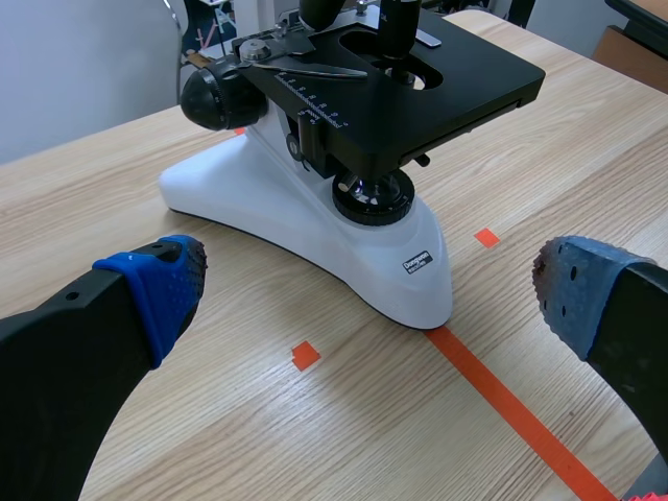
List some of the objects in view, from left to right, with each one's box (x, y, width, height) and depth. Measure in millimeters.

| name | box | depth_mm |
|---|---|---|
| black and white microscope | [160, 0, 385, 329] | 215 |
| orange tape square | [292, 341, 29, 31] | 326 |
| orange tape strip | [426, 327, 191, 174] | 283 |
| orange tape square | [475, 228, 25, 20] | 406 |

